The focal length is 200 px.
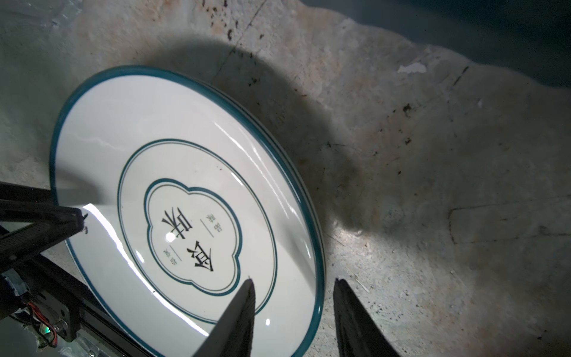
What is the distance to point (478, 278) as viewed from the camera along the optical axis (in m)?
0.106

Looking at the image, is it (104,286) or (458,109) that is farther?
(104,286)

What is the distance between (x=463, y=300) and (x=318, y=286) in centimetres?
8.3

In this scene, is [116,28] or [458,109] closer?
[458,109]

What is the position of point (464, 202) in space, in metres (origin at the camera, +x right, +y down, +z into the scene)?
(0.084, 0.012, 0.099)

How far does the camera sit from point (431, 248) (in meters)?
0.109

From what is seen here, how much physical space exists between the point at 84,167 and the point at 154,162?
0.178 ft

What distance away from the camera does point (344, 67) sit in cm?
9.8

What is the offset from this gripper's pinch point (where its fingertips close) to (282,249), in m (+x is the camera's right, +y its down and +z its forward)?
(-0.005, -0.011, 0.019)

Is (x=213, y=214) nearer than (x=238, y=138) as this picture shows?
No

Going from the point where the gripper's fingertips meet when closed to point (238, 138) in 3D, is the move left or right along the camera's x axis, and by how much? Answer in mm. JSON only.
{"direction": "left", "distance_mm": 25}

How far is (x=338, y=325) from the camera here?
0.089 metres

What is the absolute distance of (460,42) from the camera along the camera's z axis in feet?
0.273

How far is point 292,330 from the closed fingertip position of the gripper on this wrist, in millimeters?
44

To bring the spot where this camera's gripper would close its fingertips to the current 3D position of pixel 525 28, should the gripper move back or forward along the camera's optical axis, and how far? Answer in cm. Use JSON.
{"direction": "back", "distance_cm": 2.0}

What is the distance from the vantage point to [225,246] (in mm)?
133

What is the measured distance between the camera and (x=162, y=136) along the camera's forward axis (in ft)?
0.389

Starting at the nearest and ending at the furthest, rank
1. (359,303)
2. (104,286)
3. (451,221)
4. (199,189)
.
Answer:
(359,303) → (451,221) → (199,189) → (104,286)

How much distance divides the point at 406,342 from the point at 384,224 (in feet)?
0.256

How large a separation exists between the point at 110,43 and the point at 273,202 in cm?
14.9

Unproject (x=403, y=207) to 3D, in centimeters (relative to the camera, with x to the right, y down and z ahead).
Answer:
(5.8, 1.6, 10.7)

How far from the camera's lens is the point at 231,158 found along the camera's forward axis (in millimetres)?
107

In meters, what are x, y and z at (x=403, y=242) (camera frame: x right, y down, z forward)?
(0.061, 0.035, 0.112)

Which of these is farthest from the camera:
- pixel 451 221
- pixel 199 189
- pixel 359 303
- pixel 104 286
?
pixel 104 286

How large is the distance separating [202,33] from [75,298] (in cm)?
31.6

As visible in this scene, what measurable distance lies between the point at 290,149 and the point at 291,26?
0.058m

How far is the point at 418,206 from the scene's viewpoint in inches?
4.13
